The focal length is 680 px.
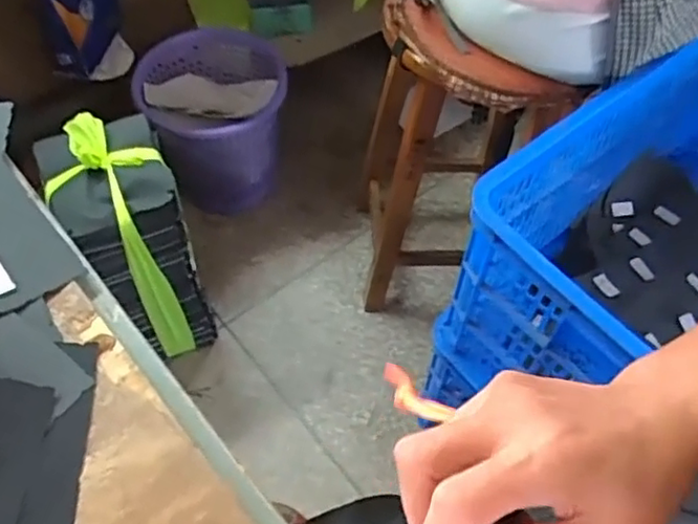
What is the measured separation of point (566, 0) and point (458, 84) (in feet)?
0.515

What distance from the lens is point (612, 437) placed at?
0.240m

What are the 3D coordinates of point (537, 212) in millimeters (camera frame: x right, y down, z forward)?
(241, -64, 868)

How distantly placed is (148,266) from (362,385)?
46.4 cm

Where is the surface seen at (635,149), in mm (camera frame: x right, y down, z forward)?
(425, -167, 1004)

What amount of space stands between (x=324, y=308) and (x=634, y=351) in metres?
0.793

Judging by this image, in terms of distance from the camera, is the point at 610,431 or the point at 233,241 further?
the point at 233,241

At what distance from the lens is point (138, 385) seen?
0.411 metres

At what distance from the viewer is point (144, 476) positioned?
1.242 ft

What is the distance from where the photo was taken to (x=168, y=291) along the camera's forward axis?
3.616 feet

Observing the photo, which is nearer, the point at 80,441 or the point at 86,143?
the point at 80,441

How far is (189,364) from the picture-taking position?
4.201ft

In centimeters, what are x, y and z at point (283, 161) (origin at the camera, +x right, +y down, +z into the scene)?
(-14.5, -22.2, 150.0)

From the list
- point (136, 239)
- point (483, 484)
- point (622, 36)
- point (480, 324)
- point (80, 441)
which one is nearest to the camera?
point (483, 484)

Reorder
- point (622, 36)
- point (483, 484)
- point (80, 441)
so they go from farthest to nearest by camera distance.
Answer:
point (622, 36) → point (80, 441) → point (483, 484)

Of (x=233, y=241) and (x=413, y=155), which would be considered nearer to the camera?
(x=413, y=155)

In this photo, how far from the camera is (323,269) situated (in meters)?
1.406

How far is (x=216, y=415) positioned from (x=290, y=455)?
163 mm

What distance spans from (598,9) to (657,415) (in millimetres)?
581

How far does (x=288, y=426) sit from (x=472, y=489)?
1.026 meters

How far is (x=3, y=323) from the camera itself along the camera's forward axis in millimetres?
419

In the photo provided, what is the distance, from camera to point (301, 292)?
136.0 cm

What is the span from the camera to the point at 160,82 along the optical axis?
1.456m
